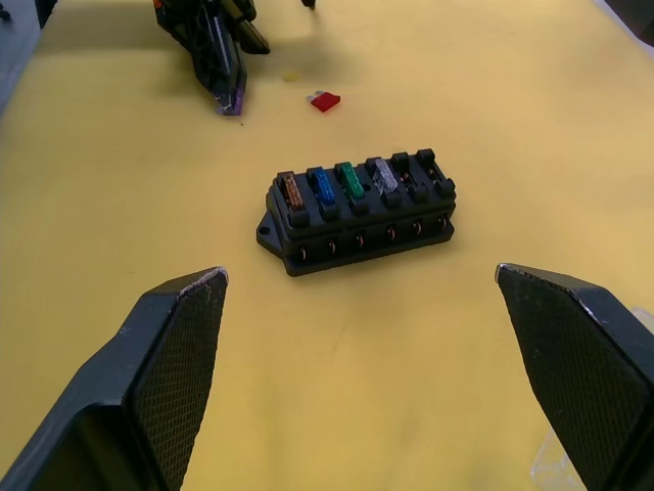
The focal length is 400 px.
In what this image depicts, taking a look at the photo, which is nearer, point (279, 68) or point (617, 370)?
point (617, 370)

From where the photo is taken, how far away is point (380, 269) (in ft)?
0.679

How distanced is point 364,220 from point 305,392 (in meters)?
0.082

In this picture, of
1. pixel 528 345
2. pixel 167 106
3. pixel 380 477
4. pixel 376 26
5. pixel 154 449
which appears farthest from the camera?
pixel 376 26

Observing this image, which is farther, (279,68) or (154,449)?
(279,68)

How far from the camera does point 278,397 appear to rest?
0.164 meters

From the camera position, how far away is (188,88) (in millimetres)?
274

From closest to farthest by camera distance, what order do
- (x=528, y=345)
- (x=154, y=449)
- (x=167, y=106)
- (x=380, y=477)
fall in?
(x=154, y=449)
(x=528, y=345)
(x=380, y=477)
(x=167, y=106)

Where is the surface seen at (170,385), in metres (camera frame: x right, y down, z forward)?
(-0.026, 0.024, 0.067)

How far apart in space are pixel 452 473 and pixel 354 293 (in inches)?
3.38

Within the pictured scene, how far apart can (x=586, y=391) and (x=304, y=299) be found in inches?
5.35

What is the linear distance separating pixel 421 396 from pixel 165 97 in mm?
242

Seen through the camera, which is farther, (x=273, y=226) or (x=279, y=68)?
(x=279, y=68)

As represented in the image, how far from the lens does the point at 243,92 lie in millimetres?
273

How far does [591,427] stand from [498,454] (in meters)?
0.102

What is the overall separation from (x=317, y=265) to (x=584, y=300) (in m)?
0.135

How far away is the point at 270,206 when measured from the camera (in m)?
0.209

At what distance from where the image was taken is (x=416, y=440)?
158 mm

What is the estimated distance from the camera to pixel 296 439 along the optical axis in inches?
6.09

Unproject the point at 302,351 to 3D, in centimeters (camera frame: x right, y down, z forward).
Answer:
(-1.1, 4.8, 17.8)

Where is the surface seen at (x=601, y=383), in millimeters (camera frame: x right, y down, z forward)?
(46, 23, 66)

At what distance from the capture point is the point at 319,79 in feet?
0.976

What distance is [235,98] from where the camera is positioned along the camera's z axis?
265 millimetres
